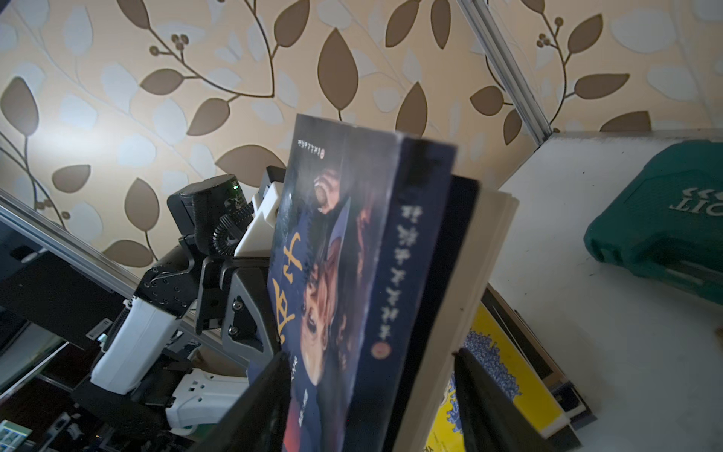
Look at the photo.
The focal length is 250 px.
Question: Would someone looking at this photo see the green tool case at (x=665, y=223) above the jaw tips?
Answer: Yes.

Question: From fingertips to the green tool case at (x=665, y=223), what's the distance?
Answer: Around 41.0 cm to the green tool case at (x=665, y=223).

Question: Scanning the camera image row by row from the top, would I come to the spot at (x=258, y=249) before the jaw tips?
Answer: Yes.

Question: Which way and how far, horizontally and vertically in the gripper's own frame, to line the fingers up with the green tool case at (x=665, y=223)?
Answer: The in-plane displacement from the gripper axis to the green tool case at (x=665, y=223) amounts to 35.0 cm right and 4.8 cm down.

